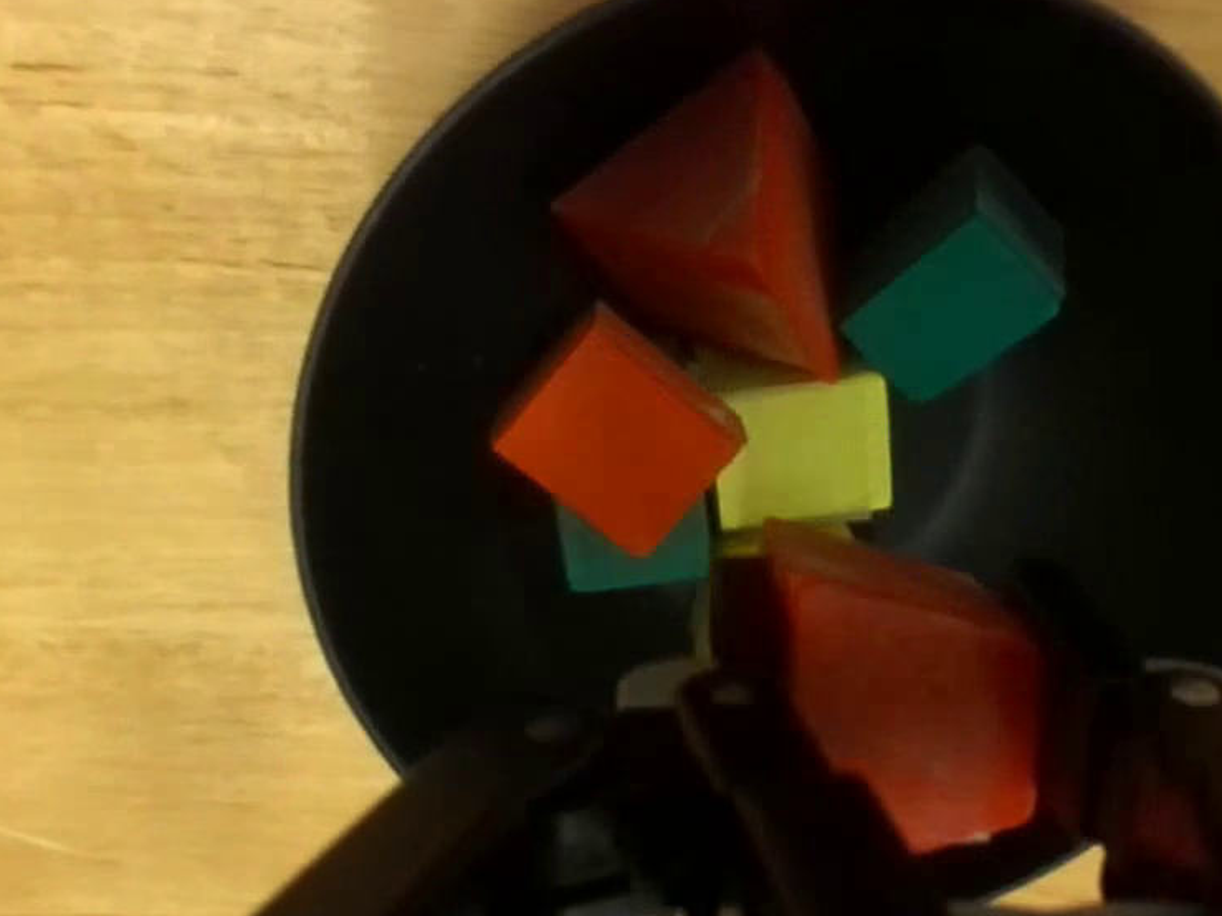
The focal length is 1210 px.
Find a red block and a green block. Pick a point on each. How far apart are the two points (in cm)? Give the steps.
Red block: at (620, 435), depth ~ 19.7 cm
Green block: at (958, 278), depth ~ 20.9 cm
Difference across the image ~ 6.4 cm
Depth difference = 20.9 - 19.7 = 1.2 cm
Distance = sqrt(difference across the image**2 + depth difference**2) = sqrt(6.4**2 + 1.2**2) = 6.5 cm
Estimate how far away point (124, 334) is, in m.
0.240
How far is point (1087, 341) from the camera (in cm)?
23.9
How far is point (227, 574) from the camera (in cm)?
26.1
